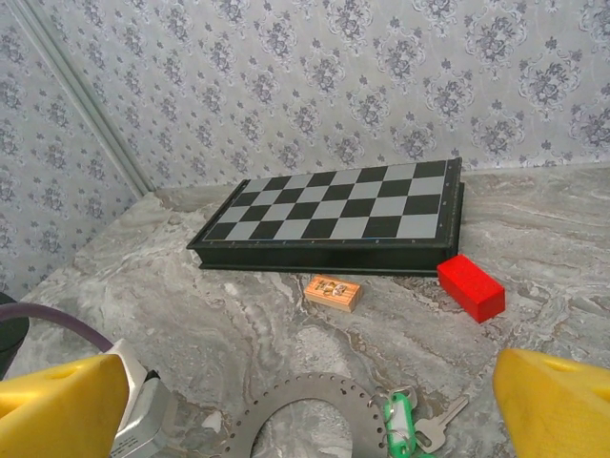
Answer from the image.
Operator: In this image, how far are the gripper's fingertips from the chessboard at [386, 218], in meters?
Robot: 0.359 meters.
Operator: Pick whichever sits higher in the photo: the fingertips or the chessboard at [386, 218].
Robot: The chessboard at [386, 218] is higher in the photo.
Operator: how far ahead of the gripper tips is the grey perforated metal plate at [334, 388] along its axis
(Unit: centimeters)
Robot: About 17.0 centimeters along the axis.
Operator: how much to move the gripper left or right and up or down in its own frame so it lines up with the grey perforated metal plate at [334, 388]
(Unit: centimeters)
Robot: Move the gripper 2.4 centimeters to the right and 19.8 centimeters down.
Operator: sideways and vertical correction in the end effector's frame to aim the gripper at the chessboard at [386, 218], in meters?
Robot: In the gripper's own frame, pointing the fingers straight at the chessboard at [386, 218] calls for a shift of 0.094 meters to the right and 0.103 meters down.
